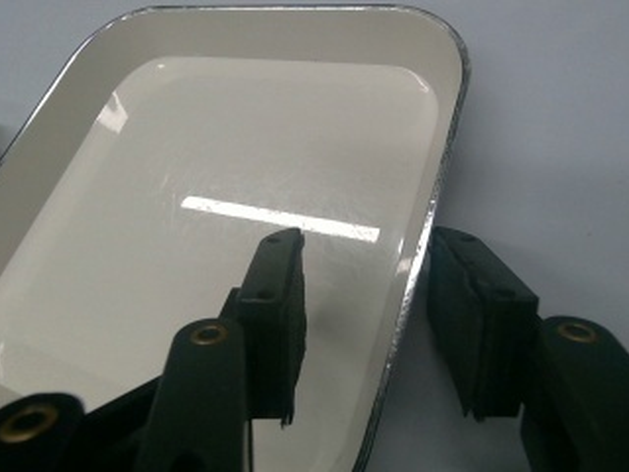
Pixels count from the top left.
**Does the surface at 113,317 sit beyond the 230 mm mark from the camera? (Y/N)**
N.

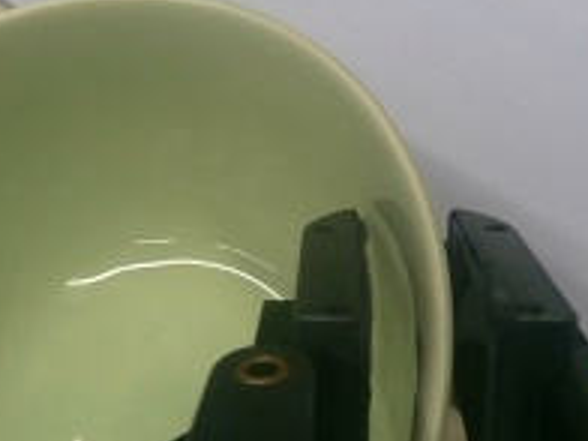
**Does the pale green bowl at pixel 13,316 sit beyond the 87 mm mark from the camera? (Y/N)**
Y.

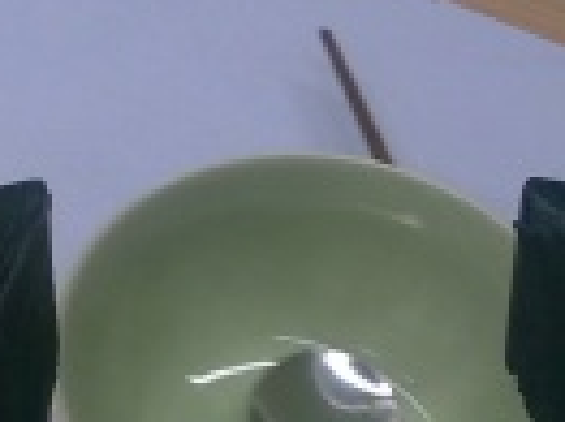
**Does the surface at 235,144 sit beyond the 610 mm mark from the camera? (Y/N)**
N.

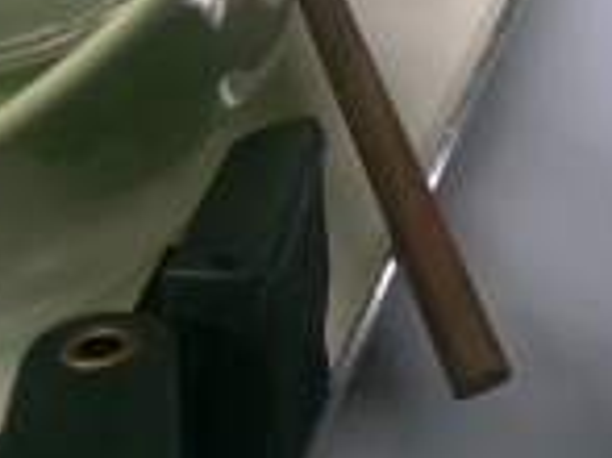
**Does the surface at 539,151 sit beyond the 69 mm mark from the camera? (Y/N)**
Y.

